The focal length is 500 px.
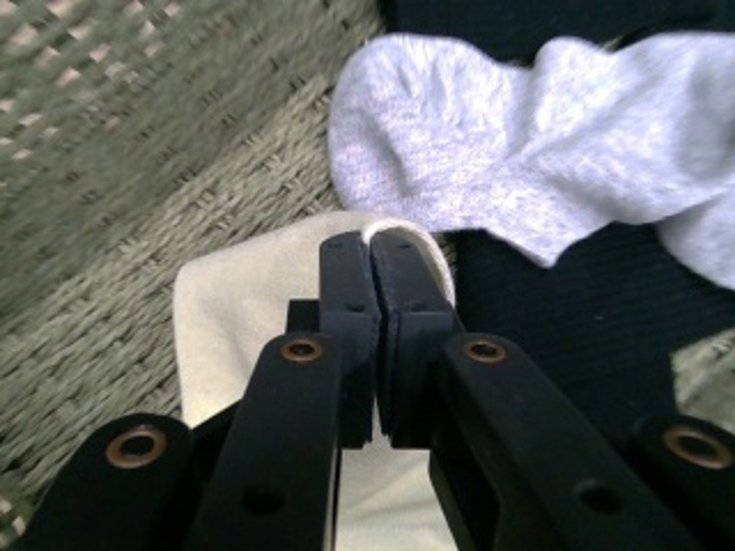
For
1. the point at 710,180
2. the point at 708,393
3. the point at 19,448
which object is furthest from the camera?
the point at 708,393

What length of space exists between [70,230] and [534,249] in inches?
5.87

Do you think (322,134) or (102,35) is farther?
(322,134)

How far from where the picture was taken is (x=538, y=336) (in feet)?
0.515

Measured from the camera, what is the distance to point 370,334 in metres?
0.086

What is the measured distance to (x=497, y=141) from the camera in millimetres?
156

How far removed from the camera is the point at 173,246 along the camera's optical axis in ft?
0.537

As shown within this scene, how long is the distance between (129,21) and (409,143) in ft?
0.295

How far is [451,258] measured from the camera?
0.565ft

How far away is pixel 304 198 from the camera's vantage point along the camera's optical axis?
16.9 cm

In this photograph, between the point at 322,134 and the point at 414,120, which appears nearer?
the point at 414,120

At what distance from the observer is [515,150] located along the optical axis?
152 millimetres

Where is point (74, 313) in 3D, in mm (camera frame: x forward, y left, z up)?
(159, 97, -13)

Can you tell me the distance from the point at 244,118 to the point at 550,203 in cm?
10.3

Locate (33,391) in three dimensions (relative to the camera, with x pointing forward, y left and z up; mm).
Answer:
(156, 110, -38)

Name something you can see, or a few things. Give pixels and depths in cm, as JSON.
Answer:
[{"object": "cream soft cloth", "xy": [246, 311], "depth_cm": 15.0}]

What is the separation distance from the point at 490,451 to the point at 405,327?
2.7 centimetres

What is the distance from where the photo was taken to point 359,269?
10.1 centimetres
